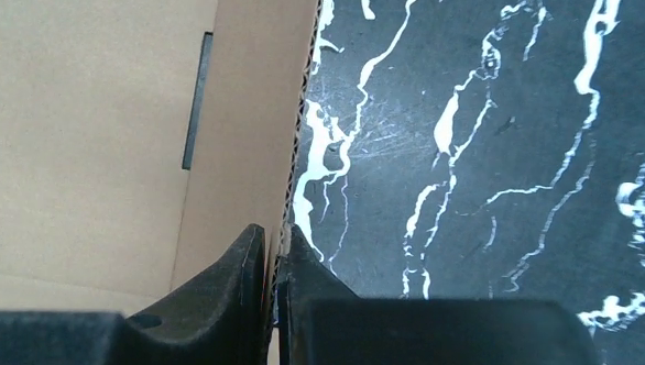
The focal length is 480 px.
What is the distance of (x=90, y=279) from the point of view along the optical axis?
205 mm

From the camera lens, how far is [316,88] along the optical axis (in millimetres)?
213

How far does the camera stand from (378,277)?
225 millimetres

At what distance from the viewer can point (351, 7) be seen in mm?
211

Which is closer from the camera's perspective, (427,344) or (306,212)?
(427,344)

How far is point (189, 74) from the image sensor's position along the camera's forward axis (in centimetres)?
20.5

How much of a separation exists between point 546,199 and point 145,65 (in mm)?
195

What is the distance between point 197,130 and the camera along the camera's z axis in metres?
0.208

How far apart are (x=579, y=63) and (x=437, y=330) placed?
0.774 ft

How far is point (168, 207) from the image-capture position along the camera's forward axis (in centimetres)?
20.9

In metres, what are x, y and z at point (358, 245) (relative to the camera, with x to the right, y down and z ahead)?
(0.016, 0.029, 0.222)

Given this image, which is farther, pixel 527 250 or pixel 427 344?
pixel 527 250

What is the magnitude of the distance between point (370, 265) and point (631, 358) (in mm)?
145

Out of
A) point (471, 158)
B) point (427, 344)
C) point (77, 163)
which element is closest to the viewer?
point (427, 344)

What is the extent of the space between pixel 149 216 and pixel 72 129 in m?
0.050

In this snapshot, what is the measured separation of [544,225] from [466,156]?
0.052 metres

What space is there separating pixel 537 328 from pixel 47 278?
21.8cm

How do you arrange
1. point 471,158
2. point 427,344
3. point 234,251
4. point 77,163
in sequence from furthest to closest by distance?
1. point 471,158
2. point 77,163
3. point 234,251
4. point 427,344

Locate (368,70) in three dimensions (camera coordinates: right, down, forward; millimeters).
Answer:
(20, -50, 215)

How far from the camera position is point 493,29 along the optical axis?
222 millimetres

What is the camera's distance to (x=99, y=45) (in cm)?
19.7

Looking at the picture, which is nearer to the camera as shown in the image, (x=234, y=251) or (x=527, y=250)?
(x=234, y=251)

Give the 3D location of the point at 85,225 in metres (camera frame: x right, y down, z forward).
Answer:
(-0.104, 0.019, 0.202)
